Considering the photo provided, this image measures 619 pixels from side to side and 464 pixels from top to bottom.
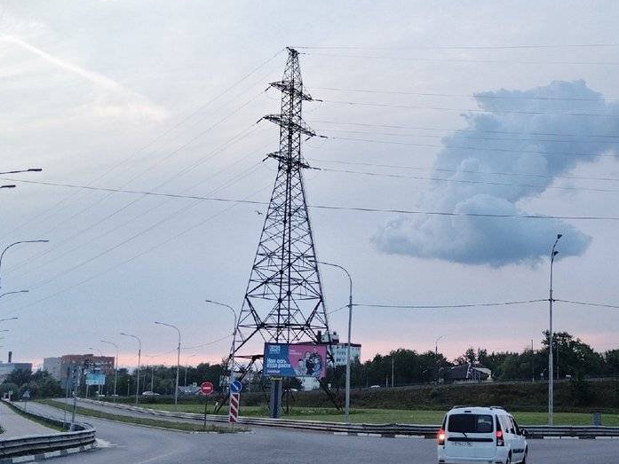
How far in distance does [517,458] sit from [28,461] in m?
16.0

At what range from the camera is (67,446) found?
34.9 m

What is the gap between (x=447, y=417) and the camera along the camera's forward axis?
74.4 ft

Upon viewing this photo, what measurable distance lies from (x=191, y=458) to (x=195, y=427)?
1229 inches

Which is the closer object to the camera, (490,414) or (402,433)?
(490,414)

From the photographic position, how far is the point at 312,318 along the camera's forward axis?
7999 cm

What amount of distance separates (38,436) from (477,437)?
17.0 metres

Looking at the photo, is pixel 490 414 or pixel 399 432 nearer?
pixel 490 414

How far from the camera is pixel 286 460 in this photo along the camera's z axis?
2957 centimetres

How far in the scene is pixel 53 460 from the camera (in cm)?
3073

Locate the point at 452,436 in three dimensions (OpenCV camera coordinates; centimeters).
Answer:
(364, 521, 2247)

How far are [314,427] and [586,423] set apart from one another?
2241cm

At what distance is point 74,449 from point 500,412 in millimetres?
19723

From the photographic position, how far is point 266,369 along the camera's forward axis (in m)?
80.0

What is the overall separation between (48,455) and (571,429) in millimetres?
31040

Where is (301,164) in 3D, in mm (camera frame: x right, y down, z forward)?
(-670, -5638, 73405)

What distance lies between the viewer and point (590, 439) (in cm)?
4807

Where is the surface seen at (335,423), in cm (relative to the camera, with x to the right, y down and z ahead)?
(171, 1273, 5838)

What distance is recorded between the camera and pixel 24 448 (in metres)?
30.0

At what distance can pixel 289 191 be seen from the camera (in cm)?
7440
